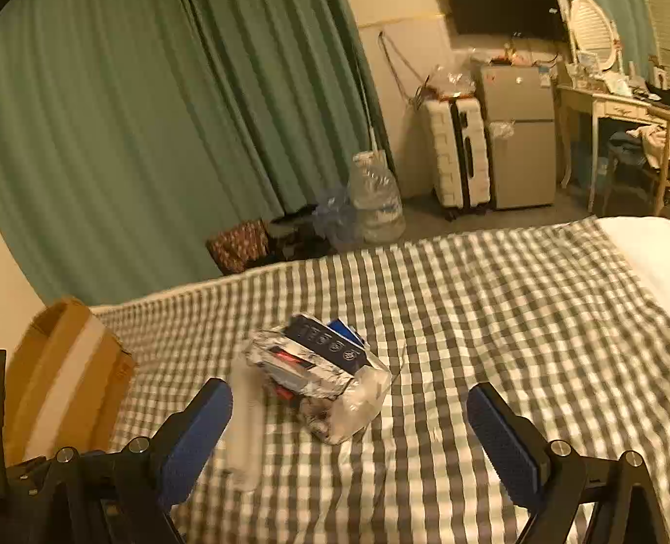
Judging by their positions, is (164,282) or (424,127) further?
(424,127)

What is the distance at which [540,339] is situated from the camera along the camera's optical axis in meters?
0.21

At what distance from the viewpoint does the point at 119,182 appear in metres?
0.87

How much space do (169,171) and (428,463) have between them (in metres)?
1.42

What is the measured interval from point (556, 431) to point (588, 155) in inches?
68.91

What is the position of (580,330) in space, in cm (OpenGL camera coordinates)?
(21.6, -4.7, -19.7)

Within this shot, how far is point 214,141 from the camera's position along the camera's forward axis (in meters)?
1.51

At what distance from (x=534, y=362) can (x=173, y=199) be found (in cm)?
138.3

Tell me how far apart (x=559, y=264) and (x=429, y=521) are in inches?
10.80

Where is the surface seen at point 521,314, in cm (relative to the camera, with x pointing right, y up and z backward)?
(16.9, -3.6, -23.4)

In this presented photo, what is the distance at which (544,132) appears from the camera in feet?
3.56

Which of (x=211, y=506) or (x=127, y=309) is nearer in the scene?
(x=211, y=506)

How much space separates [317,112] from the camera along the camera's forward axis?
1646 mm

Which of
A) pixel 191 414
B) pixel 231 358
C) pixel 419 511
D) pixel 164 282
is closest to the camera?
pixel 191 414

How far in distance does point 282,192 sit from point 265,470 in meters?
1.90

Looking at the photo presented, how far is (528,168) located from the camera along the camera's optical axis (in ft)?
3.96

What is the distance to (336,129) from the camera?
166.4cm

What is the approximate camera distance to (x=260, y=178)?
73.23 inches

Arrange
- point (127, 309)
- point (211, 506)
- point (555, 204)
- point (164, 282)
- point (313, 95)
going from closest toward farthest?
point (211, 506), point (127, 309), point (164, 282), point (555, 204), point (313, 95)

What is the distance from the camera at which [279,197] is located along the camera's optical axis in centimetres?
197.6

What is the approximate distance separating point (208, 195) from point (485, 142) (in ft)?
4.58

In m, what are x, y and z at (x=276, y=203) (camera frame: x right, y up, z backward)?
(-0.395, 0.461, -1.969)

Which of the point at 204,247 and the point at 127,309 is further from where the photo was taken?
the point at 204,247
